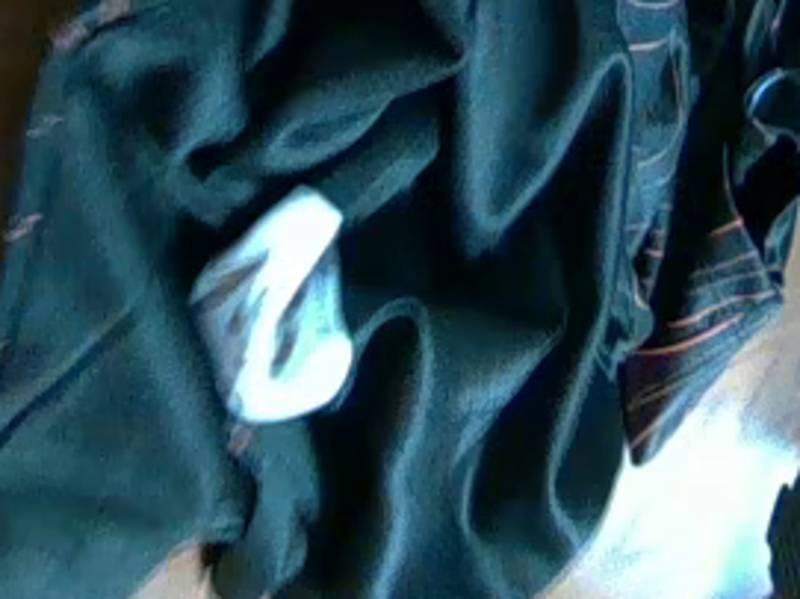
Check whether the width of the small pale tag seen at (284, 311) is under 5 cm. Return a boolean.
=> True
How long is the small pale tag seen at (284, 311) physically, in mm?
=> 34 mm
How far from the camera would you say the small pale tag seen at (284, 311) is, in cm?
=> 15.8 cm
